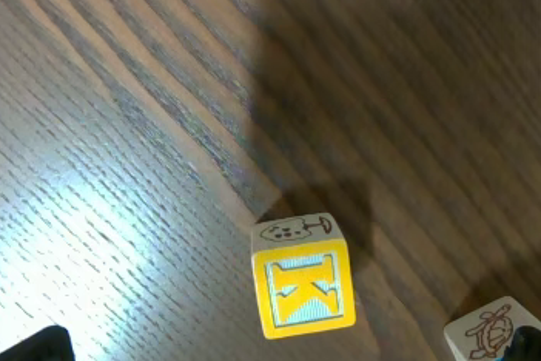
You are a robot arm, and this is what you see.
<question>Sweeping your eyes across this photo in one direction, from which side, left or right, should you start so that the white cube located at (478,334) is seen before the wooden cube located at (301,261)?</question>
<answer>right</answer>
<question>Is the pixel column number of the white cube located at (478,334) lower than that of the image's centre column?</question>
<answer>no</answer>
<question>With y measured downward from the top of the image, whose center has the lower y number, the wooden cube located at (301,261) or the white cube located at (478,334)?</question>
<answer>the wooden cube</answer>
